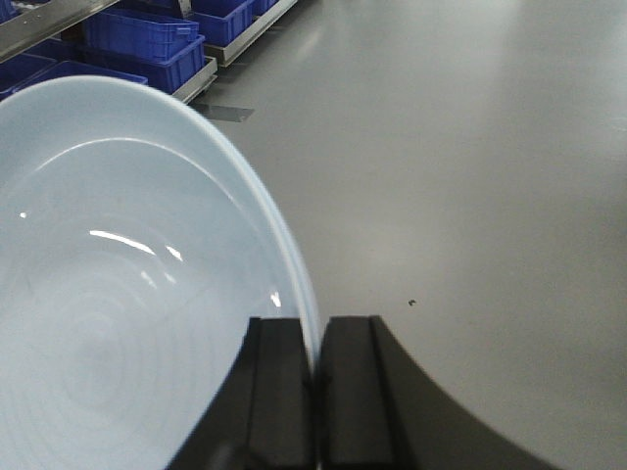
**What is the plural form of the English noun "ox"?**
Oxen

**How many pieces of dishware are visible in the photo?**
There is one piece of dishware visible.

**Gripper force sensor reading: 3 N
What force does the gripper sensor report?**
3 N

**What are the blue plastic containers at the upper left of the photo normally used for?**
Storing or carrying items

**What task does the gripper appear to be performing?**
The gripper appears to be grasping or moving a whitish plate.

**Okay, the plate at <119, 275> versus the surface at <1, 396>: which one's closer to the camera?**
The plate at <119, 275>.

